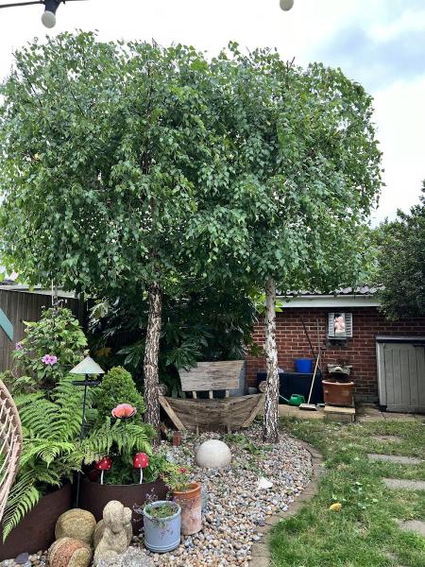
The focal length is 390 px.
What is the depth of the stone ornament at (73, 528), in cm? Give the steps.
Edge pixels: (55, 526), (96, 526)
Real size ≈ 27.0 cm
Apparent size = 96 − 55 = 41 px
Depth = focal length × real size / apparent size = 390 × 27.0 / 41 = 256.8 cm
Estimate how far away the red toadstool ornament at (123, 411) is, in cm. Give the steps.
Edge pixels: (111, 411), (136, 411)
Real size ≈ 19.2 cm
Apparent size = 136 − 111 = 25 px
Depth = focal length × real size / apparent size = 390 × 19.2 / 25 = 299.5 cm
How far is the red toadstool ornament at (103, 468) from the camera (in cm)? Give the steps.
Edge pixels: (96, 461), (103, 483)
Real size ≈ 17.2 cm
Apparent size = √((103 − 96)² + (483 − 461)²) = 23 px
Depth = focal length × real size / apparent size = 390 × 17.2 / 23 = 291.7 cm
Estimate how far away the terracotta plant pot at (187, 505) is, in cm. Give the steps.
Edge pixels: (185, 485), (196, 533)
Real size ≈ 34.8 cm
Apparent size = √((196 − 185)² + (533 − 485)²) = 49 px
Depth = focal length × real size / apparent size = 390 × 34.8 / 49 = 277.0 cm
